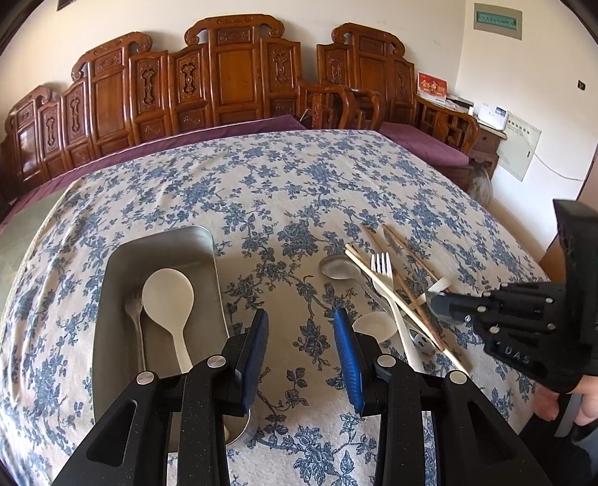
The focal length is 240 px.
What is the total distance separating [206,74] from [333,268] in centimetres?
123.5

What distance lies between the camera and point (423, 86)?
4.184ft

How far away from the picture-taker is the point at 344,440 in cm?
14.0

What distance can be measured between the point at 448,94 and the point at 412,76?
1.247ft

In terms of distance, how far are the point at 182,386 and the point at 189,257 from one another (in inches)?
8.24

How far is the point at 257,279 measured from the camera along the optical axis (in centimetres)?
26.0

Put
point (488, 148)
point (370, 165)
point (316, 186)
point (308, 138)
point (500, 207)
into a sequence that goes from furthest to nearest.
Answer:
point (500, 207) → point (488, 148) → point (308, 138) → point (370, 165) → point (316, 186)

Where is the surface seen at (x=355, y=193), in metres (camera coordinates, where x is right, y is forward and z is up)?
(0.098, 0.406, 0.086)

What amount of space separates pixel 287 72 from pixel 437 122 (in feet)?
3.020

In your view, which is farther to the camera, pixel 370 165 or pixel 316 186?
pixel 370 165

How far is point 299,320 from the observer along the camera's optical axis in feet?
0.738

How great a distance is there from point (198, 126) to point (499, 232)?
51.32 inches

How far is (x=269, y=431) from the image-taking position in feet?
0.479

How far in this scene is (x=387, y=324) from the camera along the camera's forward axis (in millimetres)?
218

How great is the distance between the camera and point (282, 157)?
1.660 ft

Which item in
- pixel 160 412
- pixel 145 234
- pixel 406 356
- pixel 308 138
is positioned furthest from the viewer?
pixel 308 138

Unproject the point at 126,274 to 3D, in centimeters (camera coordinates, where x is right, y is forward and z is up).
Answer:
(-19.2, 21.9, -3.2)

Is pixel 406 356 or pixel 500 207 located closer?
pixel 406 356

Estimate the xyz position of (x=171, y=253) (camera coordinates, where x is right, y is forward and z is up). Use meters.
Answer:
(-0.143, 0.246, -0.010)

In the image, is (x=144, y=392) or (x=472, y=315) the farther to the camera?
(x=472, y=315)

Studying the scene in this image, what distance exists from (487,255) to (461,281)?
0.102 meters

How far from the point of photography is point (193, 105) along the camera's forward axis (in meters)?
1.013

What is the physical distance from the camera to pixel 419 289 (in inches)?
10.12
